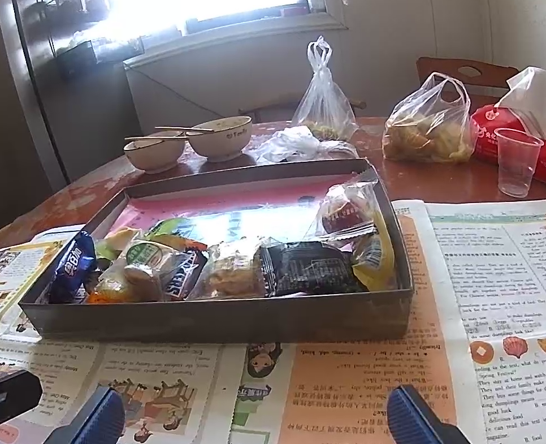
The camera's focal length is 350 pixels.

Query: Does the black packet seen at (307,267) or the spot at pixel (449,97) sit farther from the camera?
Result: spot at pixel (449,97)
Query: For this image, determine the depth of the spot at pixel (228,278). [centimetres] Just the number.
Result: 22.7
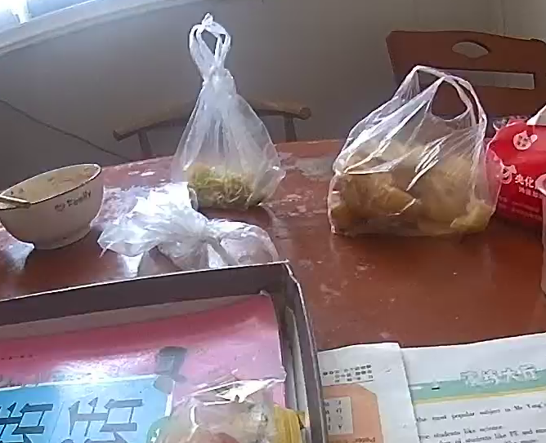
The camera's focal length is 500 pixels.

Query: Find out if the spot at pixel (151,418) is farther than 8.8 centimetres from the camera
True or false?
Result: True
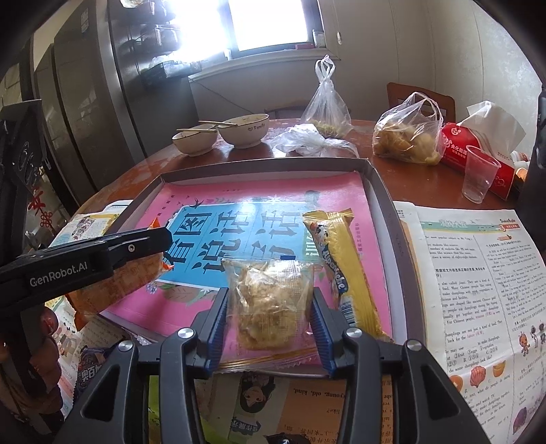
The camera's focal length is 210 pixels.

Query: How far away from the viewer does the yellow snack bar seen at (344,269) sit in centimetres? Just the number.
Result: 11.8
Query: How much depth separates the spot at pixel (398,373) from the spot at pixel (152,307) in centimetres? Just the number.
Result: 9.4
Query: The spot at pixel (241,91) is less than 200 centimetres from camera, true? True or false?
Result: True
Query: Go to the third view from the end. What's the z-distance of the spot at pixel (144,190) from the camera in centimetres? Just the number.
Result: 42.1
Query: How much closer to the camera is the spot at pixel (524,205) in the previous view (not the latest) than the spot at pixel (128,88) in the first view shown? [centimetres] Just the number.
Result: 94.1
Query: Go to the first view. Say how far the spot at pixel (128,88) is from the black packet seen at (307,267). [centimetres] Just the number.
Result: 142.2
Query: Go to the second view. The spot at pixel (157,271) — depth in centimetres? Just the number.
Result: 39.0
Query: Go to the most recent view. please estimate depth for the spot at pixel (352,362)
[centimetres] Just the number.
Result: 6.4
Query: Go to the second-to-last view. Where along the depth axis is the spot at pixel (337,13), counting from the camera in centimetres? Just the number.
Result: 122.1
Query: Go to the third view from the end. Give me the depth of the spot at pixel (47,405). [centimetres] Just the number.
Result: 18.1
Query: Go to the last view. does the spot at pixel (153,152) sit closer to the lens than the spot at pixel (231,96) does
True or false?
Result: True
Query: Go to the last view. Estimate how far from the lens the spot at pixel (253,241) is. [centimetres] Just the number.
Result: 19.1
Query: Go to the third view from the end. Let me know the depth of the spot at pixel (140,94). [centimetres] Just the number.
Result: 137.3
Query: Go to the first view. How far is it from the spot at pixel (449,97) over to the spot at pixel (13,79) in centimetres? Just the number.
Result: 103.6
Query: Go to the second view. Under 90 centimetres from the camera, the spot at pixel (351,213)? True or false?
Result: True
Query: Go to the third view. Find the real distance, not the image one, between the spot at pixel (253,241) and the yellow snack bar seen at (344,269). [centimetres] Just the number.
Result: 9.6
